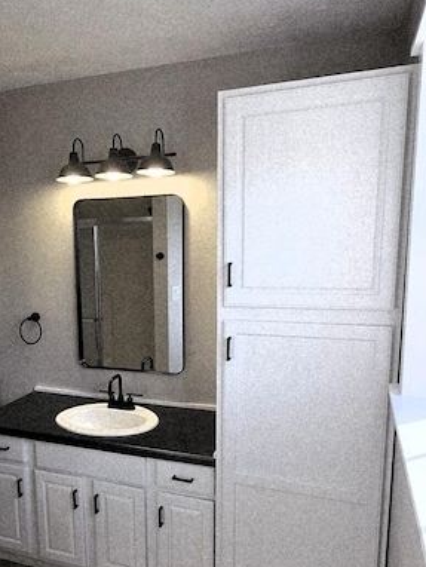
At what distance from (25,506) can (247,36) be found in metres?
2.36

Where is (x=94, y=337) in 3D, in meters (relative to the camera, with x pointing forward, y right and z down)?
(2.69, -0.66, 0.31)

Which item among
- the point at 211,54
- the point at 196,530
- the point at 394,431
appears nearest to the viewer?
the point at 394,431

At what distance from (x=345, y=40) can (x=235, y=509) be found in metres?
1.99

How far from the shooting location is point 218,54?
8.05 feet

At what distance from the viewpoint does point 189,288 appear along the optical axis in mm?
2550

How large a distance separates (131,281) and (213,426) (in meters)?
0.84

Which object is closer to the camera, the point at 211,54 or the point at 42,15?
the point at 42,15

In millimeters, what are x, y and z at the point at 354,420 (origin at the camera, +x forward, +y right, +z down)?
(1858, 485, 503)

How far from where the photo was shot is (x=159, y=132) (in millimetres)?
2540

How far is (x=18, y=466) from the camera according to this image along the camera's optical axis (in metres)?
2.29

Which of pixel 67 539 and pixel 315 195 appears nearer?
pixel 315 195

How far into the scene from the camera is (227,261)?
196 centimetres

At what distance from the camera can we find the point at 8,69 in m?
2.46

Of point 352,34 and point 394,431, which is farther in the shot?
point 352,34

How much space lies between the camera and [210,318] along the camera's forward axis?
2515 millimetres

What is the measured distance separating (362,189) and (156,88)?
1237 mm

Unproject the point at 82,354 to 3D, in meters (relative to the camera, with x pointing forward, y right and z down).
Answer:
(2.72, -0.74, 0.40)

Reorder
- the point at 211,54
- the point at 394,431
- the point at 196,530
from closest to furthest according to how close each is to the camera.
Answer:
1. the point at 394,431
2. the point at 196,530
3. the point at 211,54

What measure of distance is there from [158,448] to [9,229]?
156 cm

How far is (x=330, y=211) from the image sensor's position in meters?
1.85

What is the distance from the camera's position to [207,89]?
2501 millimetres

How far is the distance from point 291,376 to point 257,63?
1410 millimetres
